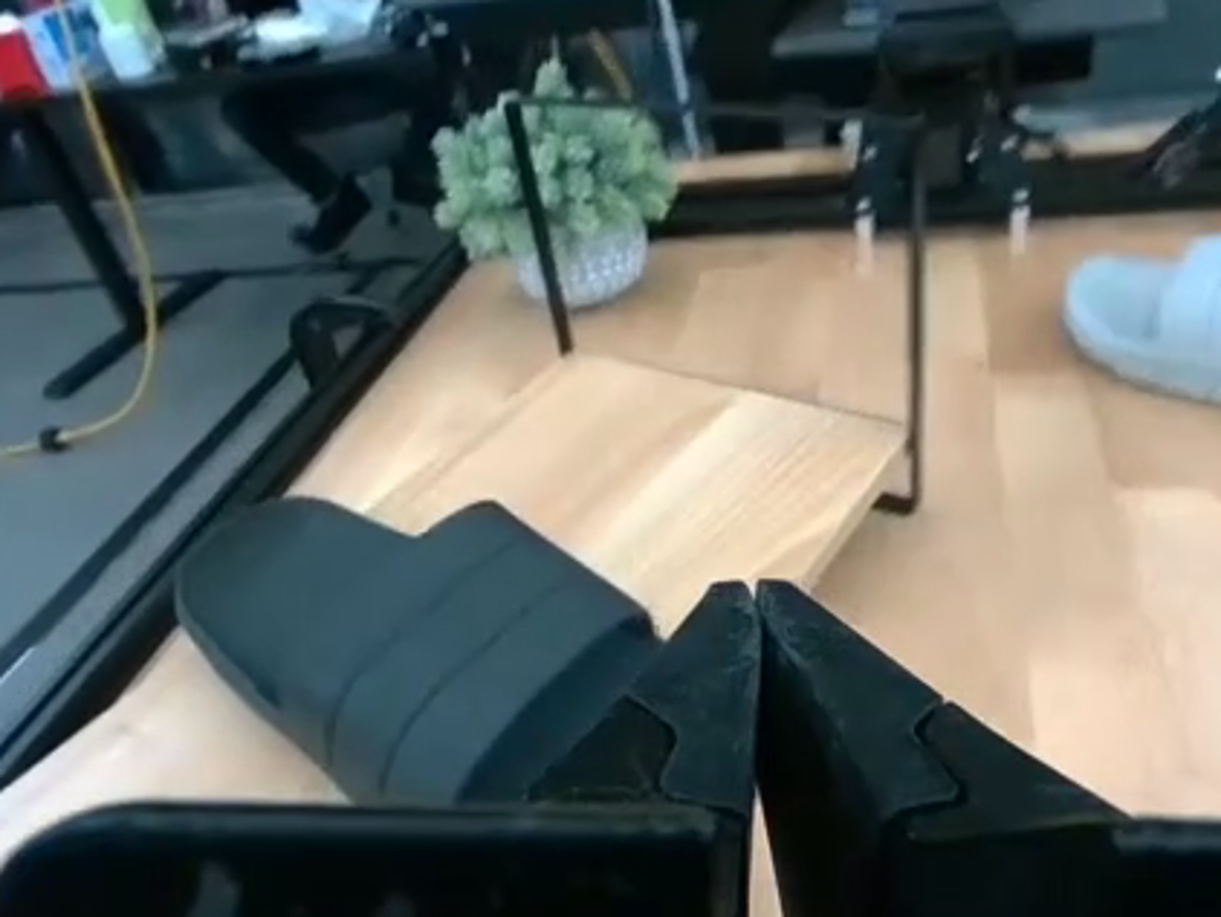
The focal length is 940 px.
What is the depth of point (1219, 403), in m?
0.461
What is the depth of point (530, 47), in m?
1.027
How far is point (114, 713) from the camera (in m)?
0.352
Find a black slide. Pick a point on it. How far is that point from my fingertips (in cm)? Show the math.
Where the fingertips would meet: pixel (754, 624), depth ≈ 11.0 cm
Black slide: pixel (438, 652), depth ≈ 27.5 cm
Ahead = object depth - fingertip depth = 27.5 - 11.0 = 16.5 cm
Right of the fingertips ≈ -7.7 cm
Down from the fingertips ≈ 3.7 cm
Total distance = √(ahead² + right² + down²) = √(16.5² + (-7.7)² + 3.7²) = 18.6 cm
